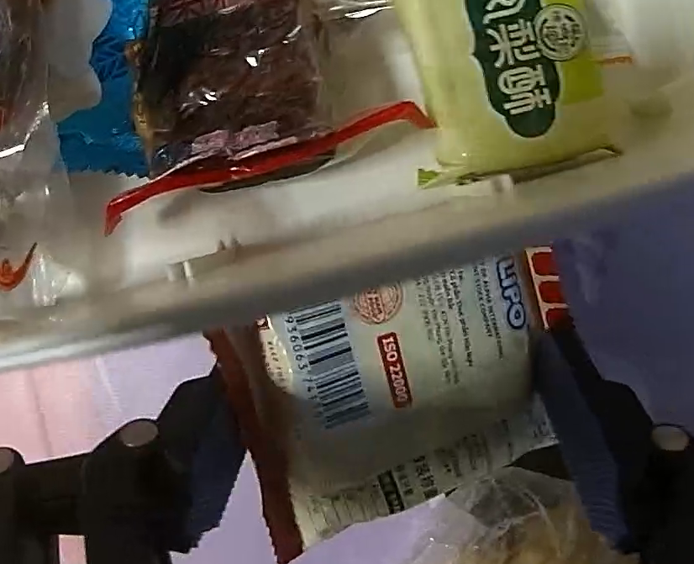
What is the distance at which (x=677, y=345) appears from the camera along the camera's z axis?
10.5 centimetres

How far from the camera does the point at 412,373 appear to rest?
0.317 feet

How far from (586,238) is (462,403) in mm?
45

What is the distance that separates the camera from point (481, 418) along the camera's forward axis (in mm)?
101

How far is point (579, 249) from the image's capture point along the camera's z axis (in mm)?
104

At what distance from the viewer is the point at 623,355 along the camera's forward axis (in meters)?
0.11

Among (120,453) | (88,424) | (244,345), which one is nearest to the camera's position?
(120,453)

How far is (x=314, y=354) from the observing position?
0.09 m

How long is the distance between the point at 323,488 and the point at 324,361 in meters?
0.03

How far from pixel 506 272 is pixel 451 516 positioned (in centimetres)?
6.0

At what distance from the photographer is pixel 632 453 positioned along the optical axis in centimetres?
6.5

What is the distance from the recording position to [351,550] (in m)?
0.11

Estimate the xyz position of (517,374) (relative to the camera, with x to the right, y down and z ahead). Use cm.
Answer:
(3.4, 1.9, 9.9)

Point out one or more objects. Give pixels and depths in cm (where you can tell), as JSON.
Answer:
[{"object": "pale green packet", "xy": [507, 55]}, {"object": "red-edged white packet", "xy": [402, 391], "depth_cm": 9.8}, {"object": "blue foil wrapper", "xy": [121, 4]}]

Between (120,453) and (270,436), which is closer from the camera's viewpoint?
(120,453)

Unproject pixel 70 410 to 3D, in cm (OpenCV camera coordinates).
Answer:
(-6.9, 3.4, 11.4)

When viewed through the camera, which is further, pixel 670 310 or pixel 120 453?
pixel 670 310
